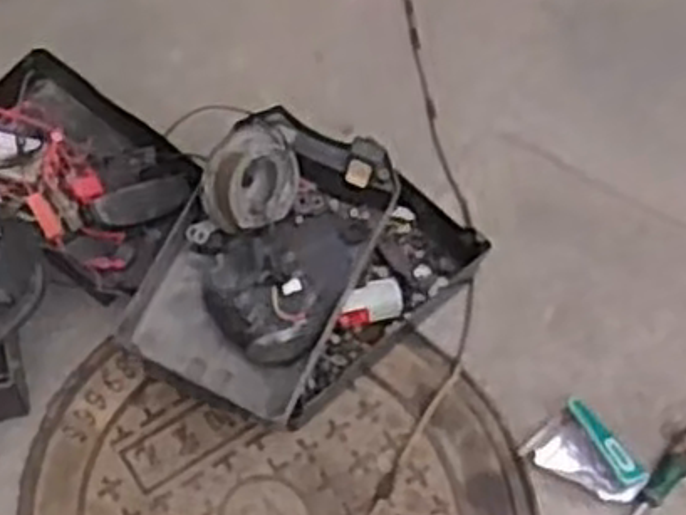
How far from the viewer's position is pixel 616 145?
5.312ft

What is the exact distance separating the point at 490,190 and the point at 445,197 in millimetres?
69

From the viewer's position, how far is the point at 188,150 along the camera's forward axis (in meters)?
1.446

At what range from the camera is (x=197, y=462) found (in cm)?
135.6

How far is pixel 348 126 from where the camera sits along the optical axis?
1.574 m

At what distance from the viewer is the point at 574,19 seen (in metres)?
1.629

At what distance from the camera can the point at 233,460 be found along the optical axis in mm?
1361

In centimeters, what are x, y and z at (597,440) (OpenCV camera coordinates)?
(28.4, 21.3, 141.3)

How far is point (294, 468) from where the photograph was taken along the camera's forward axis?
4.494 feet

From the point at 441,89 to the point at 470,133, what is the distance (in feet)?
0.248

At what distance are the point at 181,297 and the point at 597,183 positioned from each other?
1.887ft

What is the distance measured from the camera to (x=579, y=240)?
152.2 centimetres

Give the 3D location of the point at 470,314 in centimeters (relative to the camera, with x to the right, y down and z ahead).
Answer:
(15.2, 7.2, 149.9)

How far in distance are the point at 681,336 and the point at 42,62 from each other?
0.887 meters

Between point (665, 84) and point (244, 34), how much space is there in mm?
554

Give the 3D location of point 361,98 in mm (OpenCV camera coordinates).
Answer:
(19, -217, 1583)

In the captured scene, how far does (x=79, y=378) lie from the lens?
136.6 centimetres

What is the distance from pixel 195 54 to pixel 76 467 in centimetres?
61.0
